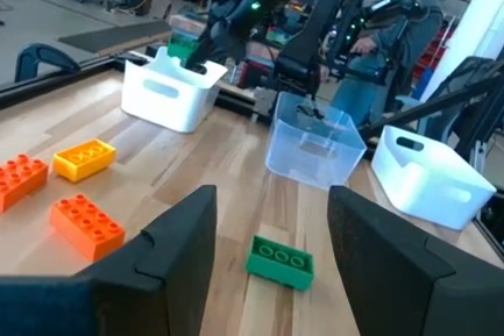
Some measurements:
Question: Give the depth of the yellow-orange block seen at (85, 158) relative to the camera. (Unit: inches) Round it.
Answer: 16 in

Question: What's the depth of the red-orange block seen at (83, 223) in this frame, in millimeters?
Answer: 318 mm

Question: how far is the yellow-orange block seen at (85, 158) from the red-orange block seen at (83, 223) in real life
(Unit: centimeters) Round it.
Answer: 11 cm

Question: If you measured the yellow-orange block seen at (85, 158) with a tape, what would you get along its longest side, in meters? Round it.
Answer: 0.07 m

